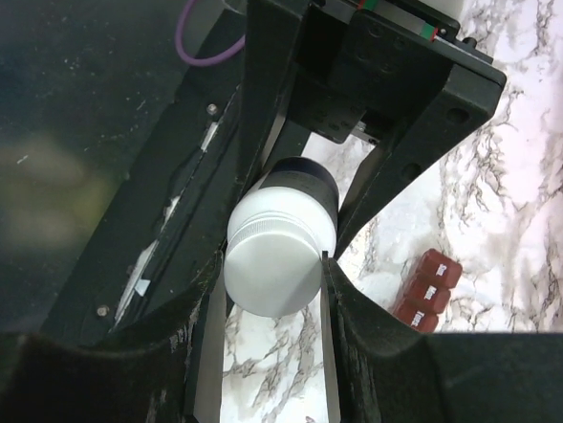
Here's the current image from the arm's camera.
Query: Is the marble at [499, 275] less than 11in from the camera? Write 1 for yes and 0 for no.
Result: 0
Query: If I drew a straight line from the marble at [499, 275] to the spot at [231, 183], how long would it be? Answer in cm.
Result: The distance is about 30.3cm.
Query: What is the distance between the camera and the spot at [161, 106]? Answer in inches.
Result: Roughly 16.7in from the viewpoint.
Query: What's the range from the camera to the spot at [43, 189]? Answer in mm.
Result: The camera is 392mm from the spot at [43, 189].
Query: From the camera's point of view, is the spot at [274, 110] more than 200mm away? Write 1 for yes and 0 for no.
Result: 0
